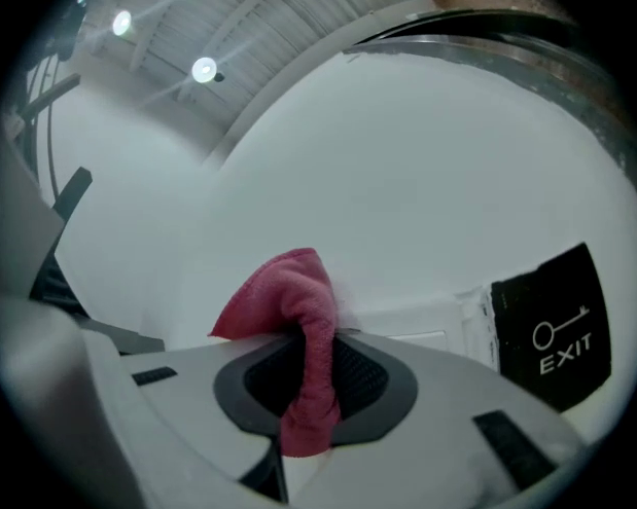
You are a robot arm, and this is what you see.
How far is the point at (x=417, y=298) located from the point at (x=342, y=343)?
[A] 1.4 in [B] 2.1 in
B
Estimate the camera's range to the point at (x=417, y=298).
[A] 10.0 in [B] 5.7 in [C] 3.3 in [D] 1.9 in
C
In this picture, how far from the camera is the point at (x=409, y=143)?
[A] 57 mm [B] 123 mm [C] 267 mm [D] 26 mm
B
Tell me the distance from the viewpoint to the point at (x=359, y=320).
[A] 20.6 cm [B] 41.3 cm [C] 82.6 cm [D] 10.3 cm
D
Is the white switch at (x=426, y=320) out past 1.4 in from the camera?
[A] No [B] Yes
B
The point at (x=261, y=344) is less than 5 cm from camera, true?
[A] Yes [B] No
B
